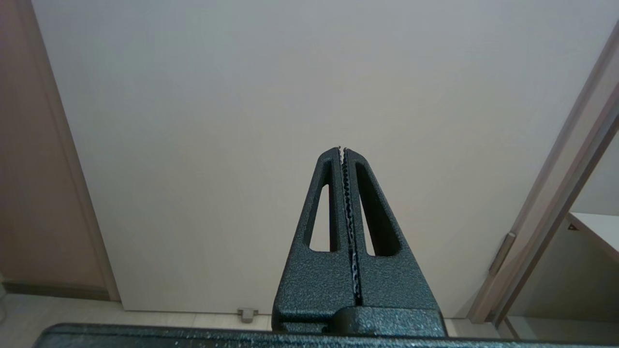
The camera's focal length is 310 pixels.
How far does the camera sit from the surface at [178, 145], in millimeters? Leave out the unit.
595
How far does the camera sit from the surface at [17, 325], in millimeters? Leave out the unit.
762
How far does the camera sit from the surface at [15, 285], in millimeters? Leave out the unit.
810
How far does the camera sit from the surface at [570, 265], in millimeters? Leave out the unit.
745
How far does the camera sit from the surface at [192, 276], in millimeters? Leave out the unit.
764
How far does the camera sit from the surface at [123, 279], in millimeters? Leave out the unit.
761
